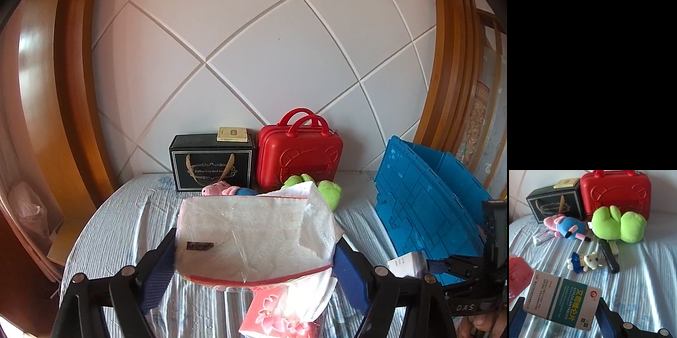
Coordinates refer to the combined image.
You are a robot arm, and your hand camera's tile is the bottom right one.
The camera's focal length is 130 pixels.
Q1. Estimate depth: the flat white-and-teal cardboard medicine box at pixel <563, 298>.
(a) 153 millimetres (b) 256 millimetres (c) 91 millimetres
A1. (c)

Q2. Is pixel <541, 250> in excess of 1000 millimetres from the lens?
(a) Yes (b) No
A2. (b)

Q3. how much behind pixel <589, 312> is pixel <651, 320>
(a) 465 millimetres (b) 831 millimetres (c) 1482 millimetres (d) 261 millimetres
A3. (d)

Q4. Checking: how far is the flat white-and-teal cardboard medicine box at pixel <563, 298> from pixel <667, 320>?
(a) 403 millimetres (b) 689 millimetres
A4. (a)

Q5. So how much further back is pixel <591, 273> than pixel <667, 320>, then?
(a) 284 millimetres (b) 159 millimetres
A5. (b)

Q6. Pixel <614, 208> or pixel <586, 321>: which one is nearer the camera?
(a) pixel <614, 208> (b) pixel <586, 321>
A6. (b)

